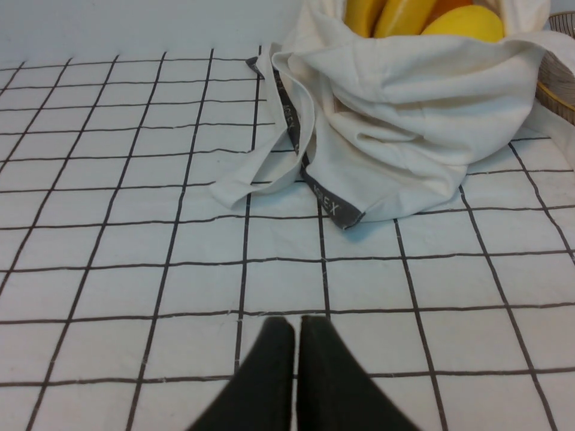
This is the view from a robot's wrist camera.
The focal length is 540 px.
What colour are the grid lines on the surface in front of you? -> The grid lines are black.
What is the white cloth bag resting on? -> The bag is resting on a white surface with a black grid pattern.
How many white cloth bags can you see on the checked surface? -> I can see one white cloth bag.
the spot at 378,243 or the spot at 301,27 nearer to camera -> the spot at 378,243
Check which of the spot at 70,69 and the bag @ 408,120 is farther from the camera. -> the spot at 70,69
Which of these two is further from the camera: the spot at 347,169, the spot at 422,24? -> the spot at 422,24
